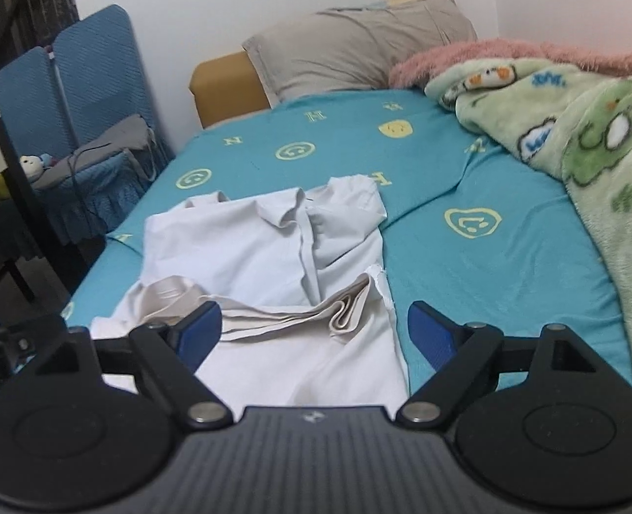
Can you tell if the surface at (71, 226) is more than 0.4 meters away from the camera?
Yes.
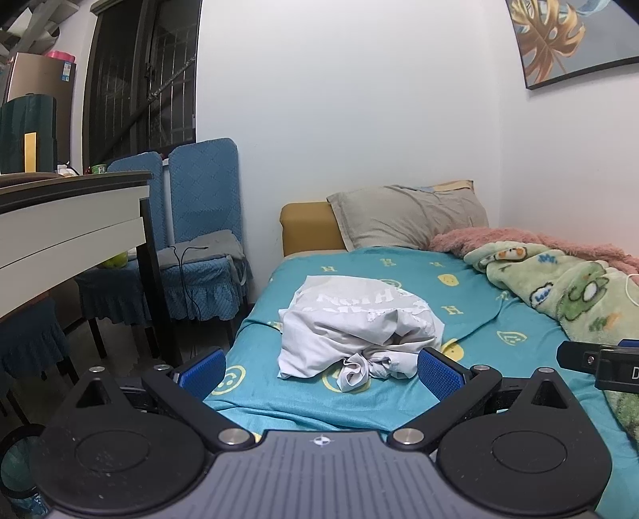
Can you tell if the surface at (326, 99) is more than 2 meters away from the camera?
No.
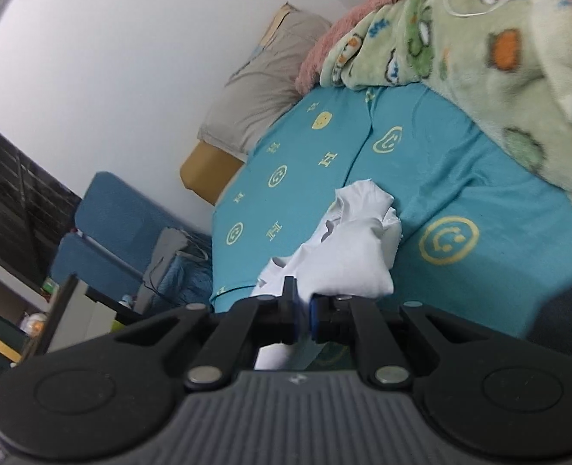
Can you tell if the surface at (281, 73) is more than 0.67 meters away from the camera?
Yes.
